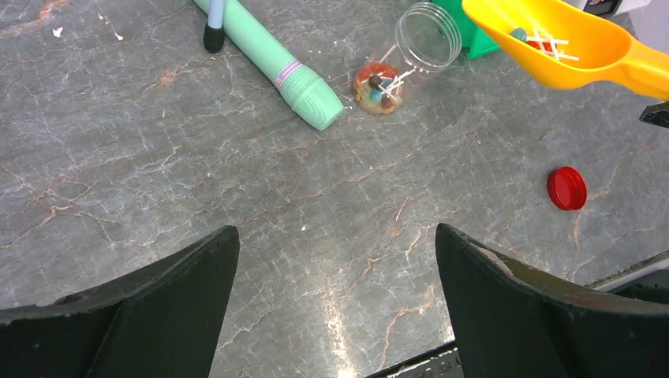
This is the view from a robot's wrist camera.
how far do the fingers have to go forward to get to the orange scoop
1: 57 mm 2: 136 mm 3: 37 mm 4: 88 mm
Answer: 2
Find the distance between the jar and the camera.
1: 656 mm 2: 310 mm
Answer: 2
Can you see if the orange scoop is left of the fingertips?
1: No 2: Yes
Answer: 1
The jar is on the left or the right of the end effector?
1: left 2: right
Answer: 2
